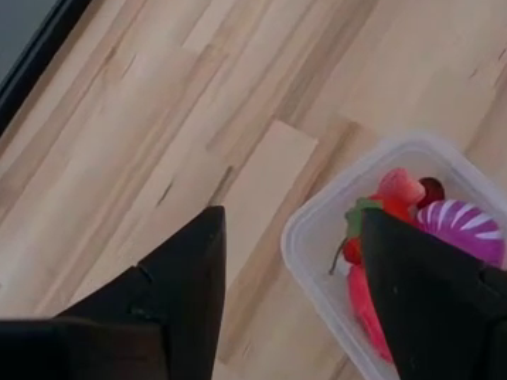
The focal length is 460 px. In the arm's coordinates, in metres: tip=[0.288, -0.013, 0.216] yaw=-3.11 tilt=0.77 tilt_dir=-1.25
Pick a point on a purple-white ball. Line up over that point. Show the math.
Purple-white ball: at (462, 231)
Going straight down, the gripper lands at: (354, 295)
Offset right in the image ≈ 0.064 m
Offset up in the image ≈ 0.032 m
Image right, in the arm's axes = (cos(yaw), sin(yaw)) = (cos(-3.11), sin(-3.11)) = (-1.000, -0.032)
Image up, in the arm's axes = (-sin(yaw), cos(yaw)) = (0.032, -1.000)
Move = offset right × image right + offset up × image up = 0.064 × (-1.000, -0.032) + 0.032 × (0.032, -1.000) = (-0.063, -0.034) m
New position = tip + move = (0.288, -0.013) + (-0.063, -0.034) = (0.225, -0.047) m
Length of the move = √((-0.063)² + (-0.034)²) = 0.072 m
Lined up before the move (within 0.02 m)? 0.072 ≥ 0.02, so no
